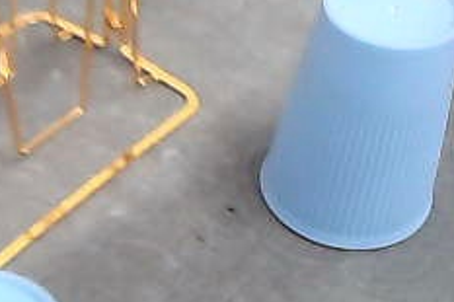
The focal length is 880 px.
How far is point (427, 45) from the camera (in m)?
0.34
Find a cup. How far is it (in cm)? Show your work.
Pixel: (347, 178)
Endpoints: (291, 92), (446, 121)
Apparent size = √((446 − 291)² + (121 − 92)²) = 158 px
True size ≈ 6.6 cm
Depth = focal length × true size / apparent size = 880 × 6.6 / 158 = 36.8 cm
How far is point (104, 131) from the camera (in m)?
0.46
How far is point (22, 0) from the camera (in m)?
0.54
